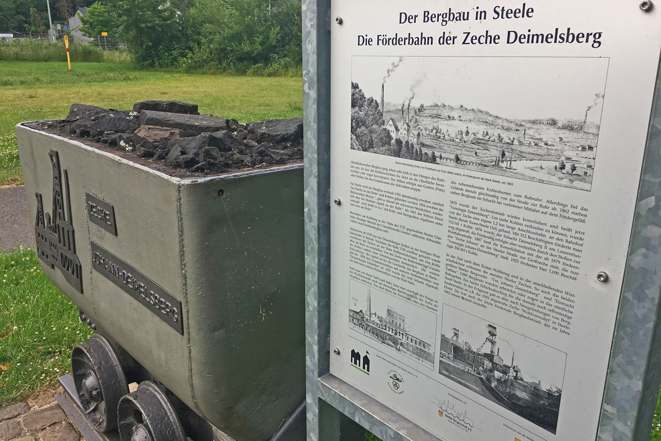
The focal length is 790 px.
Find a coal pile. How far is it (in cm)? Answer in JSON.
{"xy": [187, 136], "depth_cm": 271.4}
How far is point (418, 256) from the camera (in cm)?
181.5
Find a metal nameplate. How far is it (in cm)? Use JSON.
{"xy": [138, 286], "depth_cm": 235.4}
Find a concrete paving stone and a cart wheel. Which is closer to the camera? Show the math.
Concrete paving stone: at (43, 418), depth ~ 302.1 cm
Cart wheel: at (98, 381), depth ~ 273.3 cm
Depths: 273.3 < 302.1
Answer: cart wheel
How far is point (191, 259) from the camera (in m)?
2.10
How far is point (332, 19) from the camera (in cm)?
190.6
